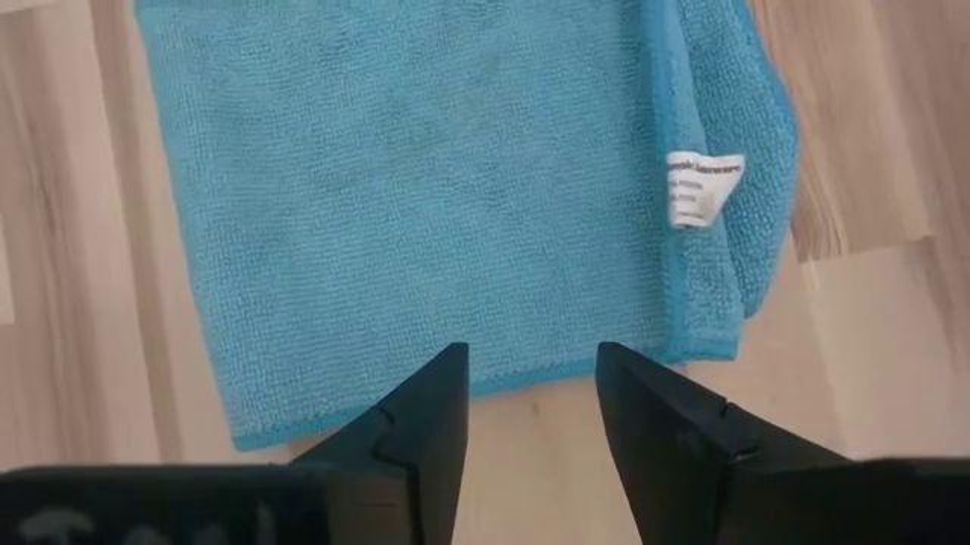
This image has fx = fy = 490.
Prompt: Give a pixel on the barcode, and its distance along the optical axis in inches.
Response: No barcode in view

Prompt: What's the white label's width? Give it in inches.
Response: Approximately 0.8 in

